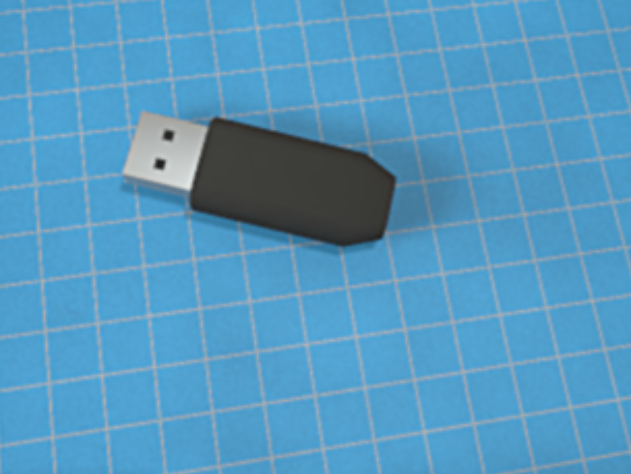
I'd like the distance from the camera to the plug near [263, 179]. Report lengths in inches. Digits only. 5.3
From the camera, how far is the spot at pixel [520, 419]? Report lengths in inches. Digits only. 5.5
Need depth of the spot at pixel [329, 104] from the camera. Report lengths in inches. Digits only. 5.9
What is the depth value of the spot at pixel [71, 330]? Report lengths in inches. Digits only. 5.3
